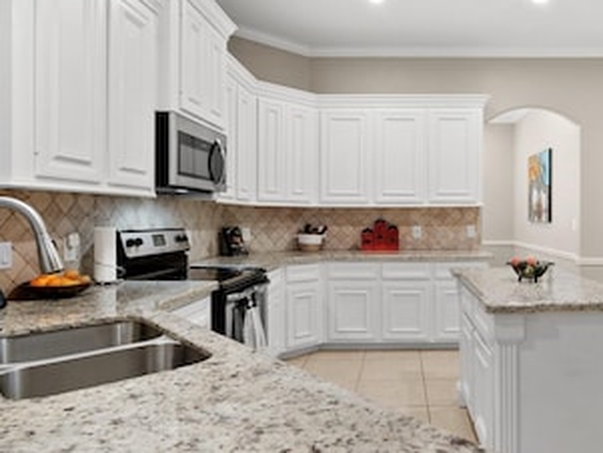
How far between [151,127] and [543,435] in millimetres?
2387

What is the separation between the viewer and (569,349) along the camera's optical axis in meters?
2.04

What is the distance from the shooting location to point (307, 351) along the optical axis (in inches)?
186

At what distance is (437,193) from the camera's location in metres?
4.90

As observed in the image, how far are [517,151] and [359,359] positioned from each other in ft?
16.5

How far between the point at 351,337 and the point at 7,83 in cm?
334

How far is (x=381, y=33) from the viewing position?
4919 millimetres

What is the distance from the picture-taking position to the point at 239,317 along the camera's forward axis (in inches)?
121

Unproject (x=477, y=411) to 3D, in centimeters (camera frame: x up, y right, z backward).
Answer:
(-97, 93, -264)

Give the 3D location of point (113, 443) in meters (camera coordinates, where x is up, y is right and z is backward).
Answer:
(-0.30, -0.25, -0.81)

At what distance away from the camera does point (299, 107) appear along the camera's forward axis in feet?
16.5

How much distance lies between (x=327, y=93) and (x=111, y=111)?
3.14 meters

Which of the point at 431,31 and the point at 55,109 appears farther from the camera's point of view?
the point at 431,31

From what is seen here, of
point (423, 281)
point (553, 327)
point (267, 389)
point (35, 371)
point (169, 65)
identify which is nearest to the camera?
point (267, 389)

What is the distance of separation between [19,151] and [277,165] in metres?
2.83

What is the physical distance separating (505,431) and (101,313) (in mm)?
1598

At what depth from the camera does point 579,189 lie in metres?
4.87

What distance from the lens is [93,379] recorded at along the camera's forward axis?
1.58m

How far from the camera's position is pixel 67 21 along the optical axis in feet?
7.72

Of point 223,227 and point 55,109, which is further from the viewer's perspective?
point 223,227

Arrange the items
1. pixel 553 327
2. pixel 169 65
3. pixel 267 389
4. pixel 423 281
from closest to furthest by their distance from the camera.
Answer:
pixel 267 389
pixel 553 327
pixel 169 65
pixel 423 281

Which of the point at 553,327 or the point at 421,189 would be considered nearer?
the point at 553,327

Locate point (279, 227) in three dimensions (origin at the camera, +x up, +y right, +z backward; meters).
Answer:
(-0.01, -0.15, -5.36)
